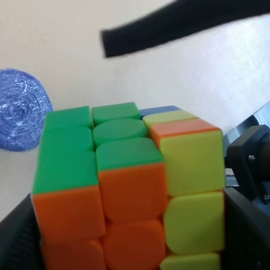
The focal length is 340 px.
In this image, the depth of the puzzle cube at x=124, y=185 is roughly 3.8 inches.
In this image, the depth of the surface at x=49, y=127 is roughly 5.0 inches.
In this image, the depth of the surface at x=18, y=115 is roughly 10.2 inches.
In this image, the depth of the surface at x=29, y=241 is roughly 4.2 inches.
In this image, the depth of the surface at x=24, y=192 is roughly 15.0 inches.
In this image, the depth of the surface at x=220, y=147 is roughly 4.1 inches.
